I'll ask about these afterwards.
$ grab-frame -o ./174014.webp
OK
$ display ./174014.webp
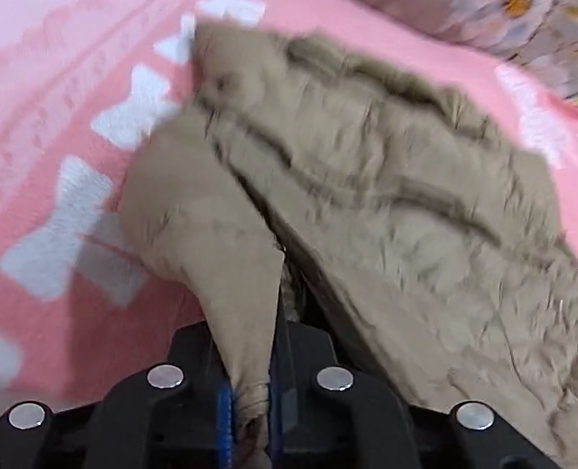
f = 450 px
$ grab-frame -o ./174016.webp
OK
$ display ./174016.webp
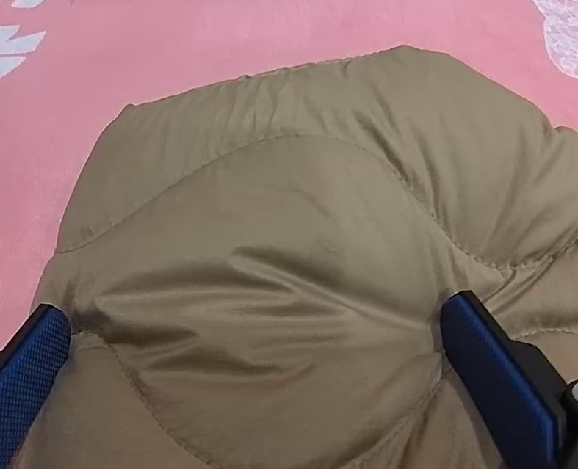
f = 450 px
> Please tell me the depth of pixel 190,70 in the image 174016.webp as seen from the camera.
31.1 cm.
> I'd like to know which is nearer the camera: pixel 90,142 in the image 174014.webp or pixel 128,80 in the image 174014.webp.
Pixel 90,142 in the image 174014.webp.
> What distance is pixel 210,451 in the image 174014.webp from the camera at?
7.0 cm.
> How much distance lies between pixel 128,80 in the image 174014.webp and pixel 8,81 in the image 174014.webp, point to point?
11.4 cm.
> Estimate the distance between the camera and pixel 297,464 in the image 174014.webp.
7.0 cm.
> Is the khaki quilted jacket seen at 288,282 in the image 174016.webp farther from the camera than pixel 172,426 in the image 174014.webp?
Yes.
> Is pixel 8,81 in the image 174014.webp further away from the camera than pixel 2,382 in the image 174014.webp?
Yes.
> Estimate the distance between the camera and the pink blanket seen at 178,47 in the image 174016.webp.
33.2 cm.
